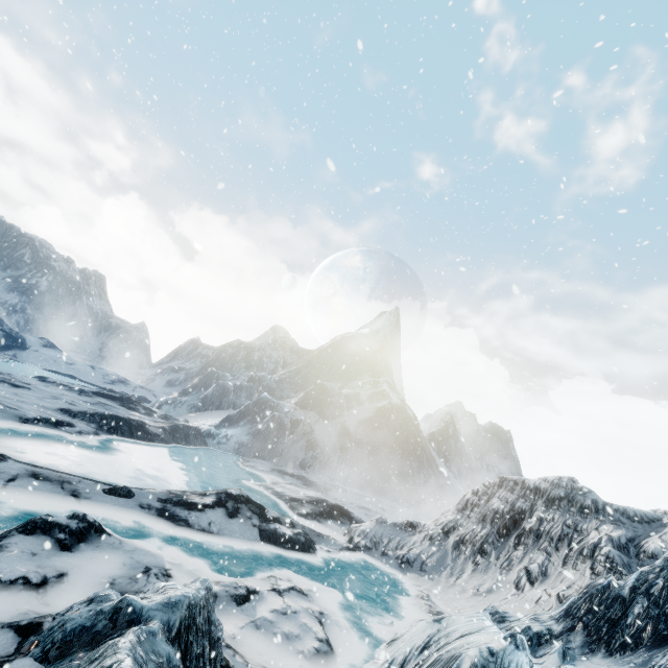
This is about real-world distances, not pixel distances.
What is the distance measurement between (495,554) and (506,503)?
2.25 m

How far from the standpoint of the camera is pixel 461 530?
13.7 meters

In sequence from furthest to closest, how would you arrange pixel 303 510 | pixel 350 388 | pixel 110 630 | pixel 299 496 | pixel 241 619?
pixel 350 388, pixel 299 496, pixel 303 510, pixel 241 619, pixel 110 630

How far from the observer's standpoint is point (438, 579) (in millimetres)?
11742

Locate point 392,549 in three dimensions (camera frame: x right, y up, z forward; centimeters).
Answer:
(233, -852, 1320)

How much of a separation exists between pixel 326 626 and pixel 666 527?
12030 mm

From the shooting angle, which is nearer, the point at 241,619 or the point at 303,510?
the point at 241,619

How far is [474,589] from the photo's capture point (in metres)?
11.1

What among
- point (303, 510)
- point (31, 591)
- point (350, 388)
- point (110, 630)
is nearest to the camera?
point (110, 630)

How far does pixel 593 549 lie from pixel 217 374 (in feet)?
144

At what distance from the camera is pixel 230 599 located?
6.31m

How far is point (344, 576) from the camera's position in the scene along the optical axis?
10609mm

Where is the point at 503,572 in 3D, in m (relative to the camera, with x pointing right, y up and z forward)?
(5.84, -8.22, 11.51)

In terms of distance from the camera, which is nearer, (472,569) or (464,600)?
(464,600)

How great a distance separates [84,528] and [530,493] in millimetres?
15056

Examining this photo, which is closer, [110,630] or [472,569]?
[110,630]

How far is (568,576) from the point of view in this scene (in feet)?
34.3

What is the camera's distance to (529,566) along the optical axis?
1112cm

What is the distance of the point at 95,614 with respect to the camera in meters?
3.70

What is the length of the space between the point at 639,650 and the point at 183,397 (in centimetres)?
4490

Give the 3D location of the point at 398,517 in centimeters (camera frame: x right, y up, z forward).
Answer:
(459, -1311, 2391)

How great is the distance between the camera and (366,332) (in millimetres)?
67750

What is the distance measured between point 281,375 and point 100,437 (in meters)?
41.1
